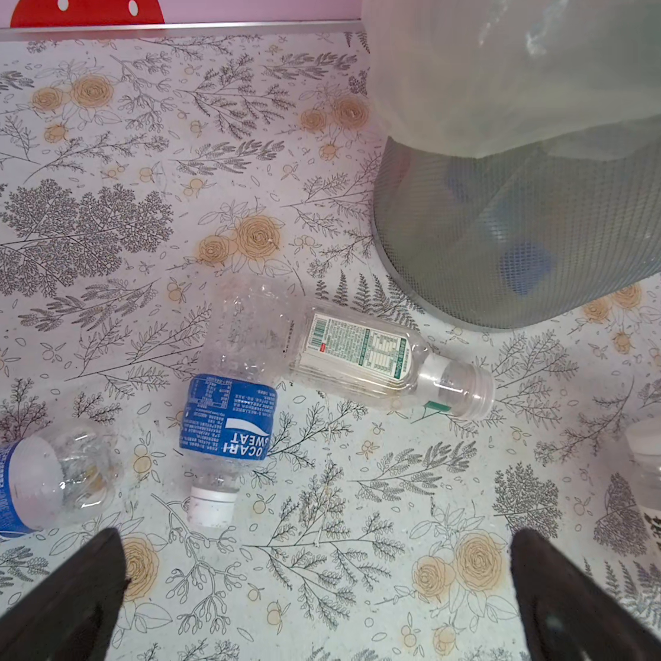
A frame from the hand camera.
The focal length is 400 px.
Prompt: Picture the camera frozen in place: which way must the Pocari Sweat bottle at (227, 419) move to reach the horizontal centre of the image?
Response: right

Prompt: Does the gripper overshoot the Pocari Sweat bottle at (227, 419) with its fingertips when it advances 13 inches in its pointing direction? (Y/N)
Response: Y

